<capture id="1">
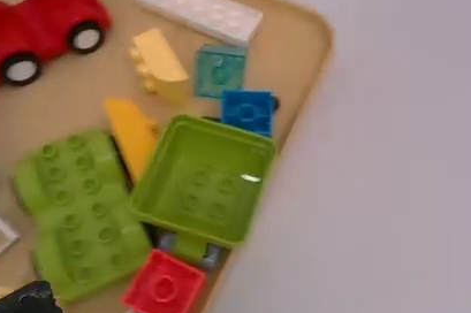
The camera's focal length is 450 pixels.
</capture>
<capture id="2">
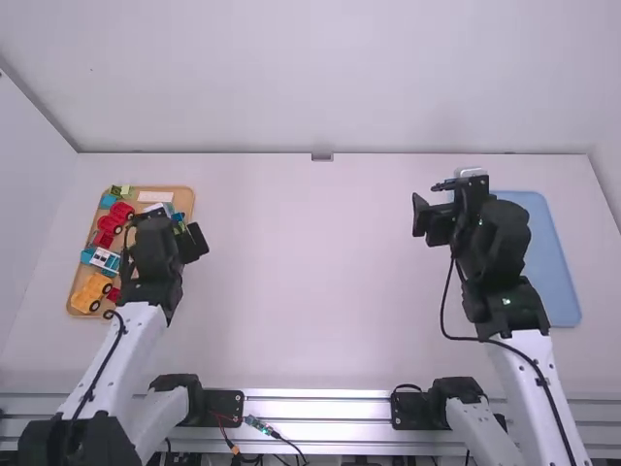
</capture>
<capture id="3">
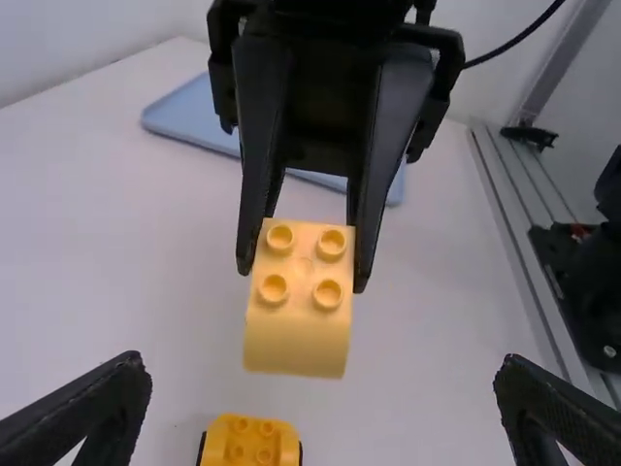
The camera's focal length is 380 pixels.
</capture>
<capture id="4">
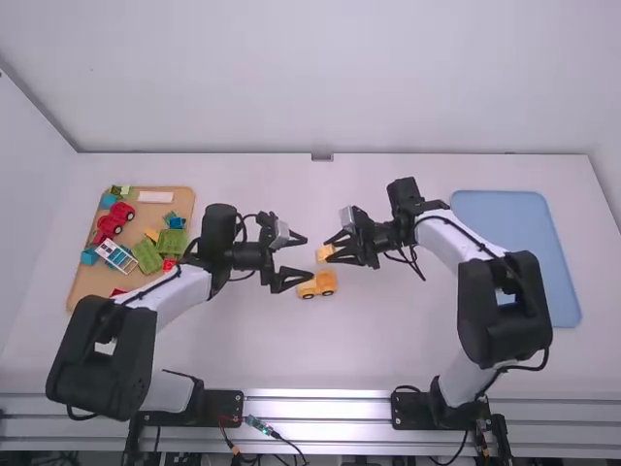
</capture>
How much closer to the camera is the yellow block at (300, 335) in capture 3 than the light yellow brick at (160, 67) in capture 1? 182 mm.
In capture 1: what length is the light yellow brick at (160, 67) About 55 mm.
